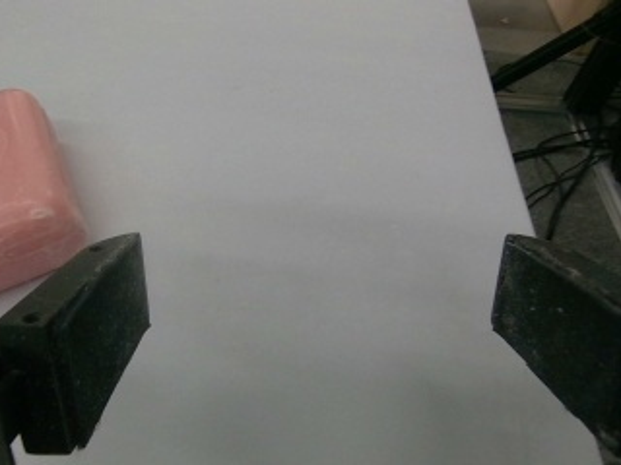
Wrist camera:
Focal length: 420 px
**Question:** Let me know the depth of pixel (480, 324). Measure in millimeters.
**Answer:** Approximately 131mm

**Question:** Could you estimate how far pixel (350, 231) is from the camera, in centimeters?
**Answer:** Approximately 14.9cm

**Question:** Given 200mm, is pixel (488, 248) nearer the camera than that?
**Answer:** Yes

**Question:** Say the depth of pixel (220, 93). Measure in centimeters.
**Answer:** Approximately 19.5cm

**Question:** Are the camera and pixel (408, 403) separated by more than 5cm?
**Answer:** Yes

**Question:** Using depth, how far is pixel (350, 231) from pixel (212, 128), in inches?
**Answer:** Approximately 3.1in

